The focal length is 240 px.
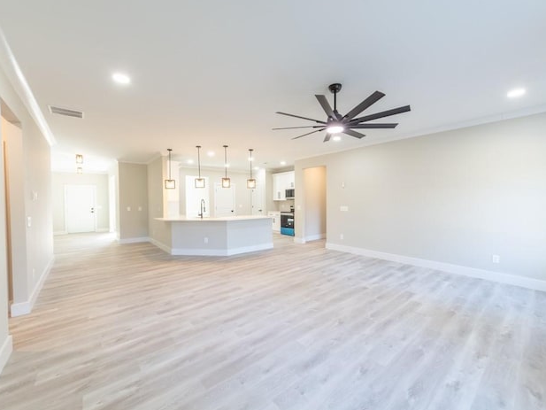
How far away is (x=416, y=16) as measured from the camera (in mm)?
1751

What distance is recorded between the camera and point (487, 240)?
4.04 metres

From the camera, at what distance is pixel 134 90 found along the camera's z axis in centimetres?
281

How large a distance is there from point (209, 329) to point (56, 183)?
1094 centimetres

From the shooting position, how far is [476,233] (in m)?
4.14

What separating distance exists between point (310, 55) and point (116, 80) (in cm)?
209

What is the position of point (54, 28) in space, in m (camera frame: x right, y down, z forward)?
(-1.68, -1.35, 1.82)

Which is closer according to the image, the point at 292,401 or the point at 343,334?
the point at 292,401

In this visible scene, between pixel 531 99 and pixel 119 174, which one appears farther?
pixel 119 174

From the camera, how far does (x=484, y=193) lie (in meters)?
4.04

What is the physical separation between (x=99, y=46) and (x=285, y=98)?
196 centimetres

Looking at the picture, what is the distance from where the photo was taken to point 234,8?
65.2 inches

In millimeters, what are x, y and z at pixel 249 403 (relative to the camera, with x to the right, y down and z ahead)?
(-164, 1354, 1630)

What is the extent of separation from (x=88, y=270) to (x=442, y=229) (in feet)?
22.7

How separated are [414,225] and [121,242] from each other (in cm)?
823

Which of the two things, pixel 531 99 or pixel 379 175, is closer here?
pixel 531 99

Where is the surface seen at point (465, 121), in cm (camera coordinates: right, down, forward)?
(338, -146, 414)

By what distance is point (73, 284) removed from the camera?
153 inches

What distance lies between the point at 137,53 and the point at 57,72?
1034 mm

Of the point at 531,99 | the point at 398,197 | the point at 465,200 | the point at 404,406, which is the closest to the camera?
the point at 404,406

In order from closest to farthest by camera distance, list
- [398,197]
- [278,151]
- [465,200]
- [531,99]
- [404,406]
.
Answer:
[404,406] → [531,99] → [465,200] → [398,197] → [278,151]

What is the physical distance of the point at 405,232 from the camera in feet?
16.5

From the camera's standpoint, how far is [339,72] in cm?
249
